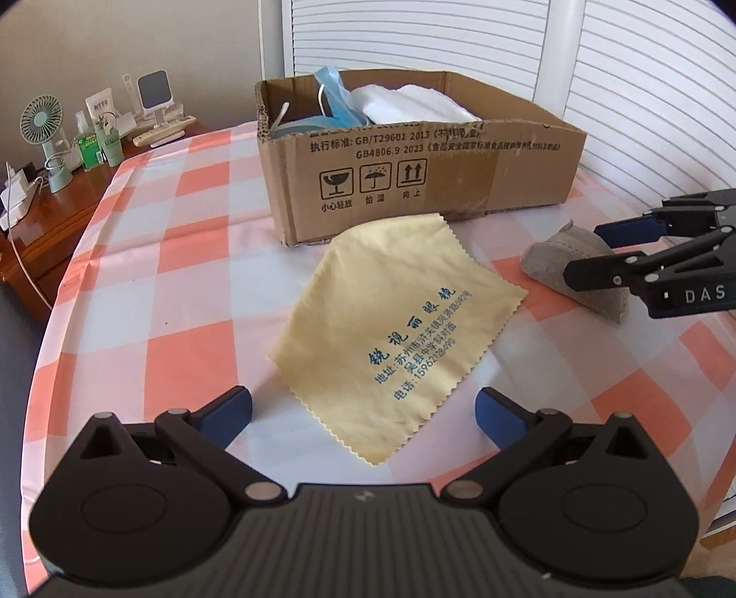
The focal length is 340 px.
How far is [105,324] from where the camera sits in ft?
0.58

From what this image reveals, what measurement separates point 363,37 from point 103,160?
0.62 m

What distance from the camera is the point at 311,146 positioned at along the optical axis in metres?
0.17

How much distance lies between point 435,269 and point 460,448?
0.11 meters

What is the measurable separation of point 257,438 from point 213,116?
3.249ft

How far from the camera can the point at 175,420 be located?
0.08m

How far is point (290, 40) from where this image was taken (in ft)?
2.41

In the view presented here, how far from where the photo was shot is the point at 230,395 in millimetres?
125

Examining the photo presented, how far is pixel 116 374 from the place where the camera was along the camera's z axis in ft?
0.51

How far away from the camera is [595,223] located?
254 mm

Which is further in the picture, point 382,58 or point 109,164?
point 382,58

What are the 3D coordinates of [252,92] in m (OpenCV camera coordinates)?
(-0.333, -0.652, 0.839)

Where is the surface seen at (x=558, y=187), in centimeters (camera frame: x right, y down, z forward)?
(17.0, -10.6, 24.9)

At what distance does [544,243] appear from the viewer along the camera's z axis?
0.20 meters

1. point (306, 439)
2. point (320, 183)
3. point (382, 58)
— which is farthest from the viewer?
point (382, 58)

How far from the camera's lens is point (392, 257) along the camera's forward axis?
0.693ft

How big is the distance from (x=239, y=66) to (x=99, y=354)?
955mm

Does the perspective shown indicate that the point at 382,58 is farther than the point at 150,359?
Yes

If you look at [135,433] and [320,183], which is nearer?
[135,433]

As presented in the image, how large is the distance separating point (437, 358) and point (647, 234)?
17.7 cm

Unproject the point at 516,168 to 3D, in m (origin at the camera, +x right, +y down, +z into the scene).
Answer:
(0.115, -0.105, 0.223)

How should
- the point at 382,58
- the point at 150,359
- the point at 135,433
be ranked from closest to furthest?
the point at 135,433
the point at 150,359
the point at 382,58

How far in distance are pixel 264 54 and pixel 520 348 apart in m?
1.03
